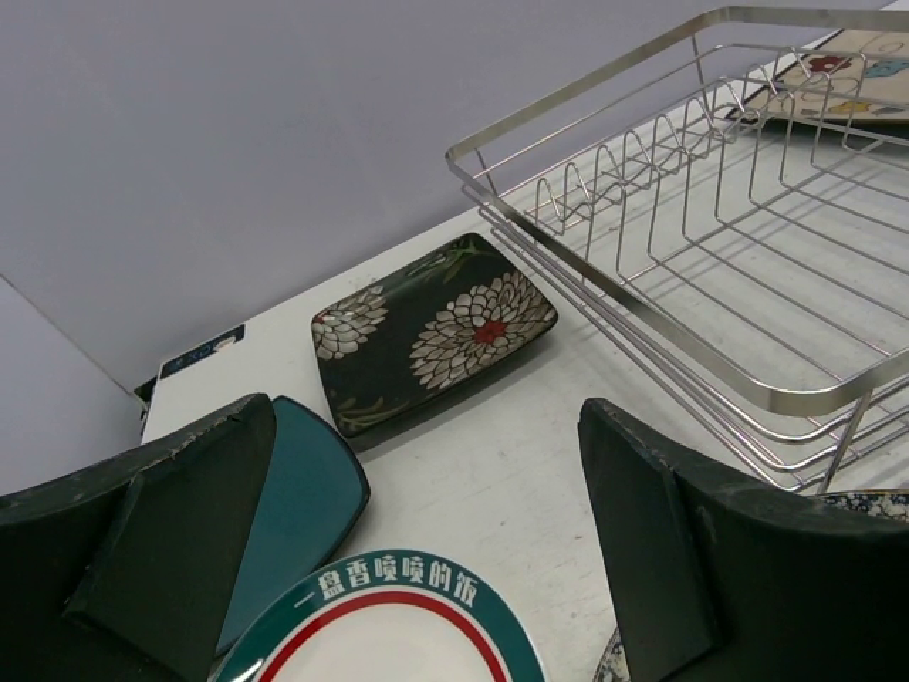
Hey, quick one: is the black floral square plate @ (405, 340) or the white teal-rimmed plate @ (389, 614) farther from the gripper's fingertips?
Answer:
The black floral square plate.
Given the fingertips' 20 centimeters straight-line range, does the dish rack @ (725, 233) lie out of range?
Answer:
Yes.
